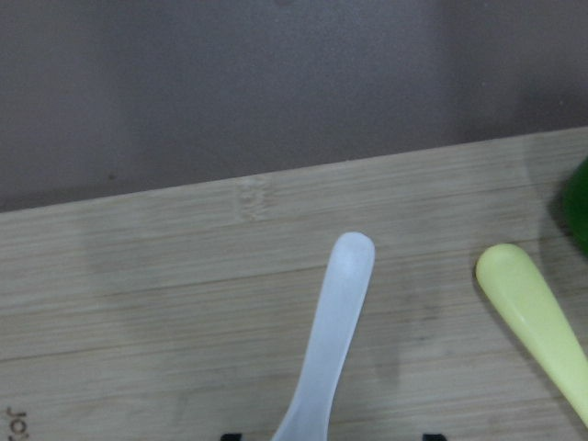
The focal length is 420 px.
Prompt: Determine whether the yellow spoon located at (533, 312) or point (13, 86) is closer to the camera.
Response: The yellow spoon located at (533, 312) is closer to the camera.

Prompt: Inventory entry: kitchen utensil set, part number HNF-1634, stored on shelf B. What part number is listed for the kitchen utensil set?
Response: HNF-1634

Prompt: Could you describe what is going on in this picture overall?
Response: Two slim utensil-like handles, one whitish and one pale yellow-green, lie on a light wooden surface. A dark grey area fills the top of the view, and part of a green object shows at the right edge. Some dark lettering is partly visible in the bottom left corner.

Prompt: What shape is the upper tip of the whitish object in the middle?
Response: Rounded

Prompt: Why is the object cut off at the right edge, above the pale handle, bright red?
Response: It isn't red; the object at the right edge there is green.

